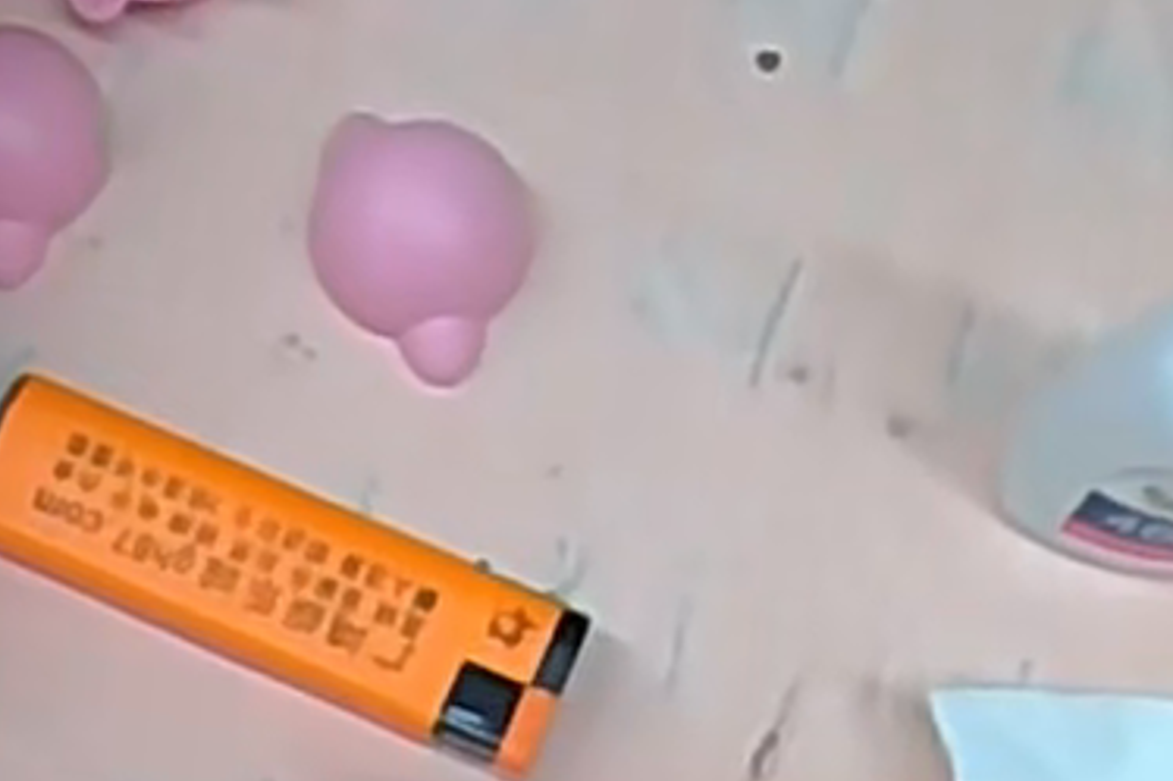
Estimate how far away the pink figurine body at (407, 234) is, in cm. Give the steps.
Opposite edges: (431, 119), (431, 386)
Actual span ≈ 3.5 cm
Span in pixels = 386 - 119 = 267 px
Focal length ≈ 2240 px
Depth = focal length × actual span / span in pixels = 2240 × 3.5 / 267 = 29.4 cm
